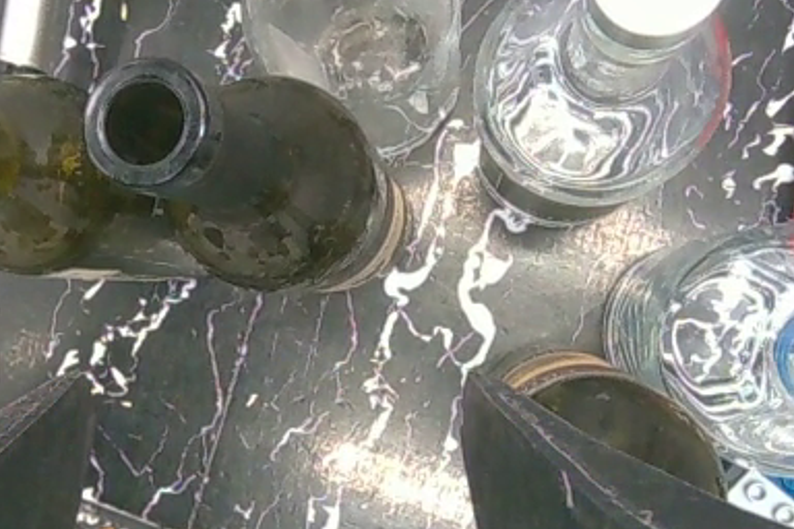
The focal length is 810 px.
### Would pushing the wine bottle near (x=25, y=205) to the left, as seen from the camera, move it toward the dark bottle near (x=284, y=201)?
no

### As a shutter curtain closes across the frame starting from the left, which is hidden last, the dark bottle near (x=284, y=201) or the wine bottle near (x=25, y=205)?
the dark bottle

